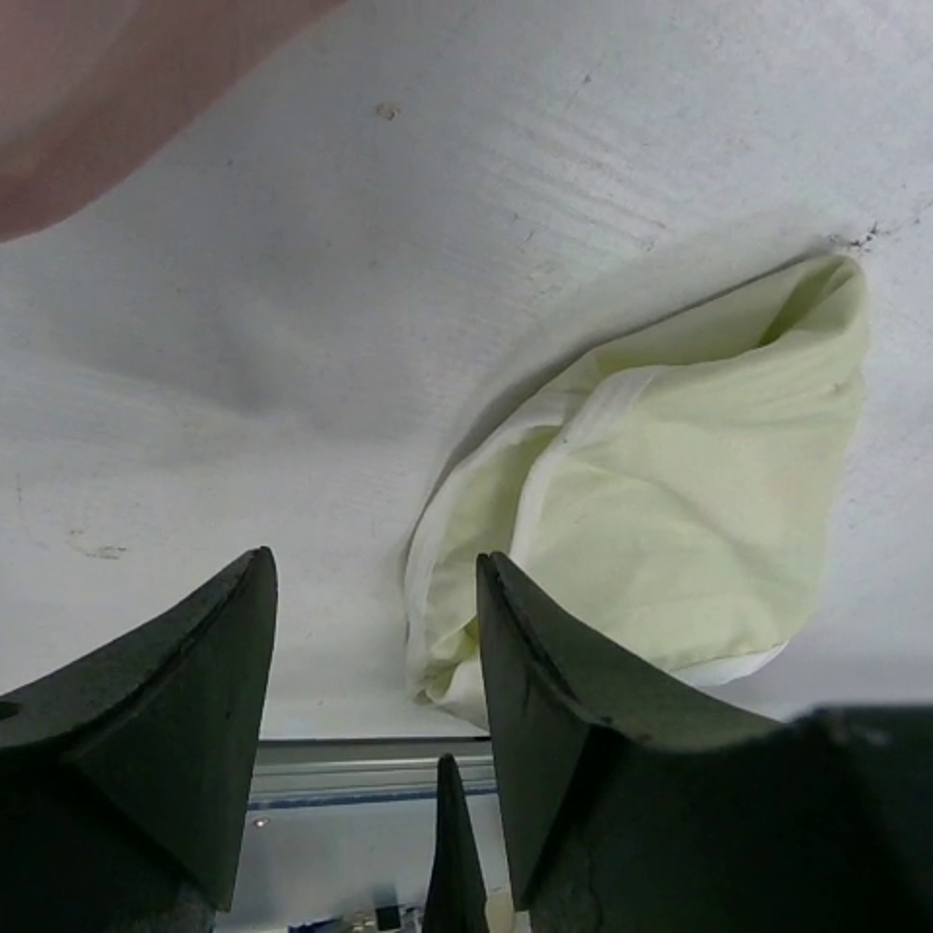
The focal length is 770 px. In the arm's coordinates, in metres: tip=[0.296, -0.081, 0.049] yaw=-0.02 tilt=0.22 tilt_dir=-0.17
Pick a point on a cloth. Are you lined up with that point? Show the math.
Cloth: pixel (656, 486)
Where the gripper would land: (348, 419)
Gap right in the image ≈ 0.077 m
Gap up in the image ≈ -0.030 m
Image right, in the arm's axes = (cos(yaw), sin(yaw)) = (cos(-0.02), sin(-0.02)) = (1.000, -0.020)
Image up, in the arm's axes = (-sin(yaw), cos(yaw)) = (0.020, 1.000)
Move = gap right × image right + gap up × image up = 0.077 × (1.000, -0.020) + (-0.030) × (0.020, 1.000) = (0.076, -0.032) m
New position = tip + move = (0.296, -0.081) + (0.076, -0.032) = (0.372, -0.113) m
Length of the move = √(0.076² + (-0.032)²) = 0.082 m
Lined up (within 0.02 m)? 0.082 ≥ 0.02, so no
